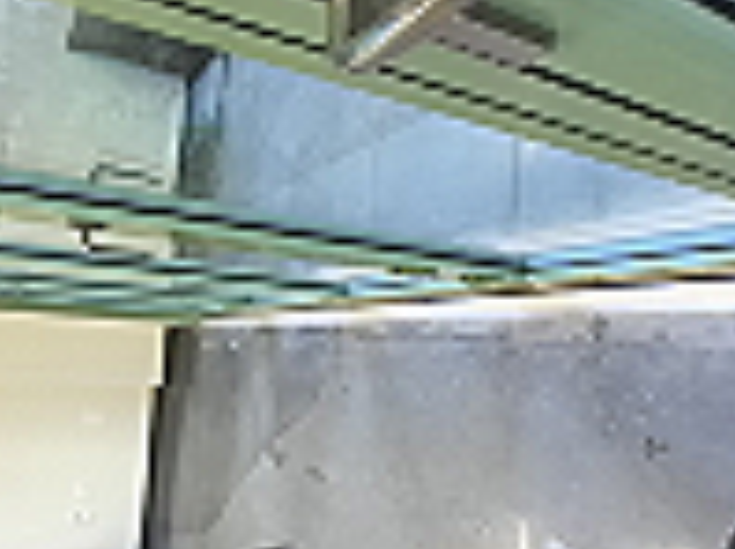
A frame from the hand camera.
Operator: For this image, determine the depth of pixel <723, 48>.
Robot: 0.43 metres.
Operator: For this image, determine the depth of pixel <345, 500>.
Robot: 2.54 metres.
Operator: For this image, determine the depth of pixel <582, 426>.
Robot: 1.55 metres.
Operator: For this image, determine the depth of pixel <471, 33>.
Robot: 0.39 metres.
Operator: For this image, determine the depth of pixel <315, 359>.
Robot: 2.91 metres.
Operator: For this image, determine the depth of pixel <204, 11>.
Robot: 0.41 metres.
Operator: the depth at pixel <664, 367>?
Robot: 1.37 metres.
